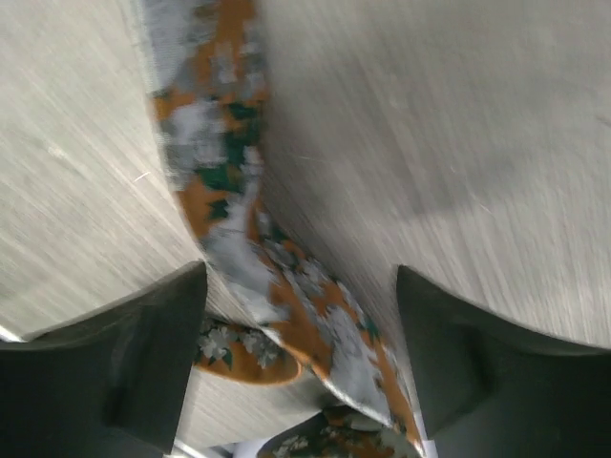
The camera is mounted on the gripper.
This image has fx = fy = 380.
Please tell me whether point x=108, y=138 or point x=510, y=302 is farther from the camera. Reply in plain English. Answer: Point x=510, y=302 is deeper.
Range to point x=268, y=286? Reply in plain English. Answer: Approximately 12.7 cm.
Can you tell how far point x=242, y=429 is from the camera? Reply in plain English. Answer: 32.7 cm from the camera.
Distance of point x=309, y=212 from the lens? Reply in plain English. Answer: It's about 17.1 cm away.
